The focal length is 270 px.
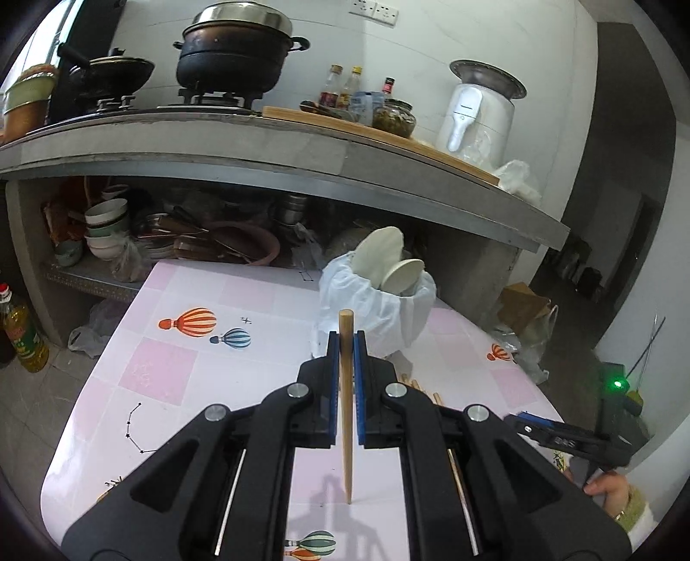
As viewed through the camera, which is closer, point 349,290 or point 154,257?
point 349,290

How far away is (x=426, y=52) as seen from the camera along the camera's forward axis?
2.270 feet

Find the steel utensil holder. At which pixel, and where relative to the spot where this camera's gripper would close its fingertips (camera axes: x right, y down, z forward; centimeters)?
(380, 302), offset (3.3, -0.7, 13.2)

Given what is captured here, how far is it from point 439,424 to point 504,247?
623mm

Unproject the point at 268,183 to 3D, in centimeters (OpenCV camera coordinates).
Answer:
(-13.1, -15.2, 41.0)

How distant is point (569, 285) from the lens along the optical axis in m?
3.232

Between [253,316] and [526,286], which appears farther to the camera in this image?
[526,286]

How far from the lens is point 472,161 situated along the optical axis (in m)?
0.544

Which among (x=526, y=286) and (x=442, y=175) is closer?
(x=442, y=175)

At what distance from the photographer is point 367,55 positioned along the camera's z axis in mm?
686

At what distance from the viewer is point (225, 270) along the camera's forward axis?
1.542ft

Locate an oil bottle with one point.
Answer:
(21,337)

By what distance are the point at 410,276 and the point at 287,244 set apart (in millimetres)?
496

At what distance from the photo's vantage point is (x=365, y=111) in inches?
26.96

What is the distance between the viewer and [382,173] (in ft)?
1.262

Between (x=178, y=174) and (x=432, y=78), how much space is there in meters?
0.908

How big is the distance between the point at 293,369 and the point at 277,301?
14.4 centimetres

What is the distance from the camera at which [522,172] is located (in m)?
0.515

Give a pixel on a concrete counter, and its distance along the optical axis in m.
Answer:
(301, 143), 0.345 m

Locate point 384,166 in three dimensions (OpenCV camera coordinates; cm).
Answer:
(5.7, -16.4, 38.0)

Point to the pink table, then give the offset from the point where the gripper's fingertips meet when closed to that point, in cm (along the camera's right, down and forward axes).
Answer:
[172,345], offset (-24.9, 6.7, 17.8)

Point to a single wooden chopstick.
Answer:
[346,409]
